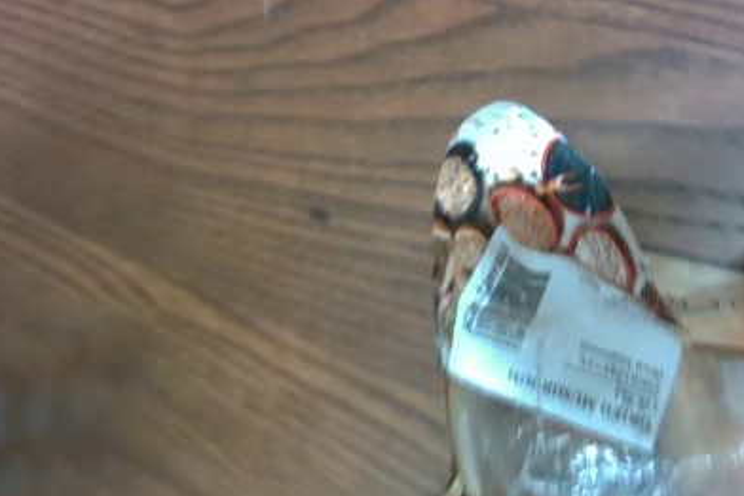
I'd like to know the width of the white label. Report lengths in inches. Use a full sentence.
The span of the white label from edge to edge is 1.3 in.
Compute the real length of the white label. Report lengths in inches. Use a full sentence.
Tip to tip, the white label measures about 1.9 in.
